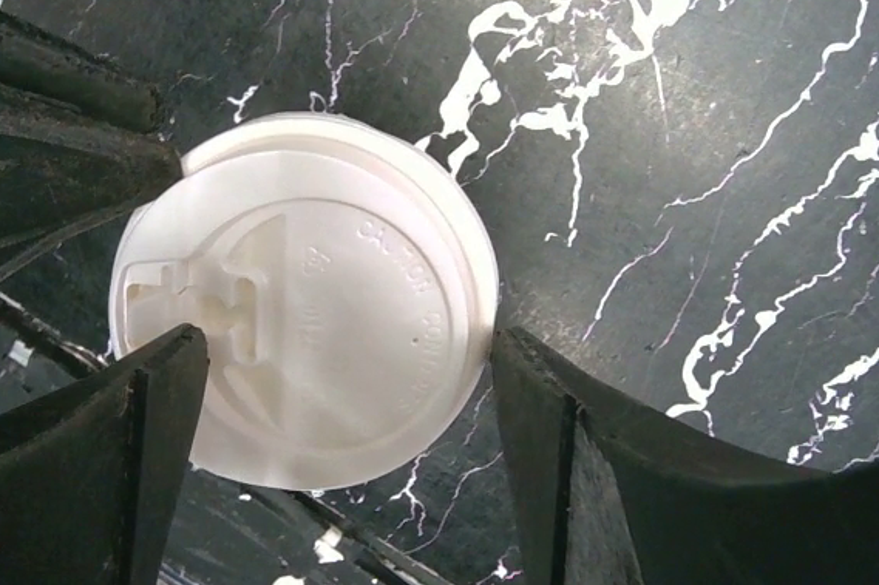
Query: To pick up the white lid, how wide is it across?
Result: It's about 7.0 cm across.
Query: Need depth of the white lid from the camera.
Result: Roughly 14.5 cm.
